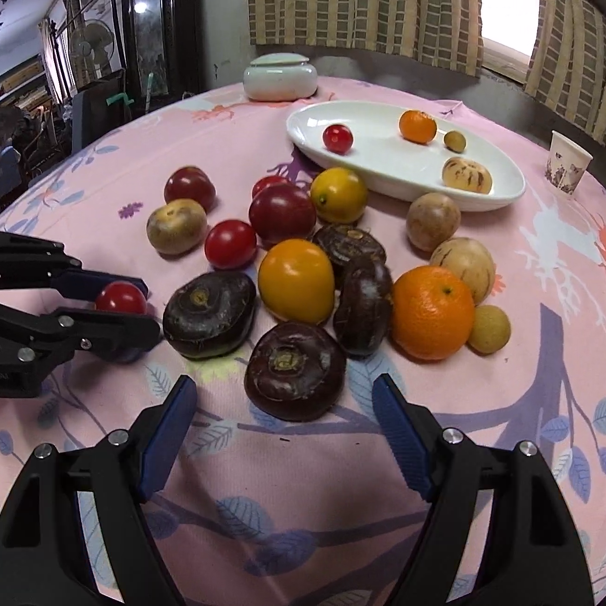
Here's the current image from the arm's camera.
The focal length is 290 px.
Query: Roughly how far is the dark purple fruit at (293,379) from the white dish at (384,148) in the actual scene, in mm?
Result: 273 millimetres
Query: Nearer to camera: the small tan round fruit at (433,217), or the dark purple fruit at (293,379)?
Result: the dark purple fruit
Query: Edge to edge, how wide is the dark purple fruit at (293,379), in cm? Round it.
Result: 4 centimetres
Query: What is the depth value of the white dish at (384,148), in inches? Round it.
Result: 10 inches
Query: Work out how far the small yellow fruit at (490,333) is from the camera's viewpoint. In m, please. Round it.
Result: 0.12 metres
